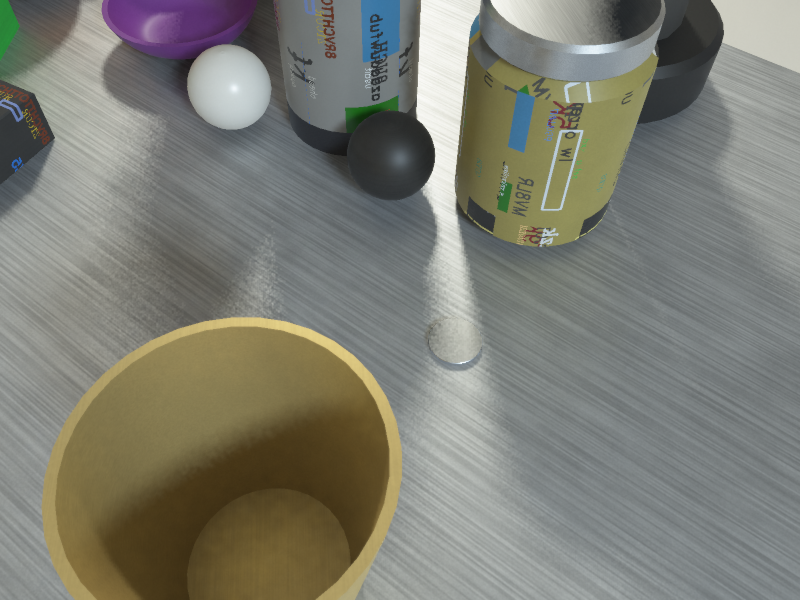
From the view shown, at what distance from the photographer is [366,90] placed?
13.23 inches

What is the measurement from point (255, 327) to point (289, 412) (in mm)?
38

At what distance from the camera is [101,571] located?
7.17 inches

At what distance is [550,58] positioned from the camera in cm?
25.4

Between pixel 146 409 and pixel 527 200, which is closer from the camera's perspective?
pixel 146 409

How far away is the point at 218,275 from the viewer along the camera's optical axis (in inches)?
12.71

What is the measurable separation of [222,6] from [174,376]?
11.53 inches

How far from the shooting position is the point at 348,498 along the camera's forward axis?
23.8 centimetres

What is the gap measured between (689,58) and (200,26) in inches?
10.25

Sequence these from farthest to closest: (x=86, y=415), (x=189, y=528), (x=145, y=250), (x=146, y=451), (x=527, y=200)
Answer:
(x=145, y=250)
(x=527, y=200)
(x=189, y=528)
(x=146, y=451)
(x=86, y=415)

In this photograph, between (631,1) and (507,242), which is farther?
(507,242)

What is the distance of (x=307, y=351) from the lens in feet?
0.674

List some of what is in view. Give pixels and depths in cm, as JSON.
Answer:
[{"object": "jar", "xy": [551, 112], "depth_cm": 26.8}, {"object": "coin", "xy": [455, 341], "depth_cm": 30.2}]

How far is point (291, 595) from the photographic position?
24.2 cm

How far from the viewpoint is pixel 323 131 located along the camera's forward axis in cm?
35.7

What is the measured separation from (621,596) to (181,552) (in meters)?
0.144

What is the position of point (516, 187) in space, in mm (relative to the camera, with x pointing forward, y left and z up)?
(302, -47, 45)

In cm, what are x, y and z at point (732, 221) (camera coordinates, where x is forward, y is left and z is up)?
(34.5, -15.3, 3.6)
